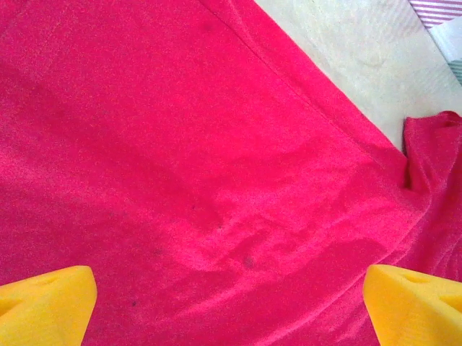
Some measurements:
Are my fingertips within 20 cm of the fabric at [183, 158]?
Answer: Yep.
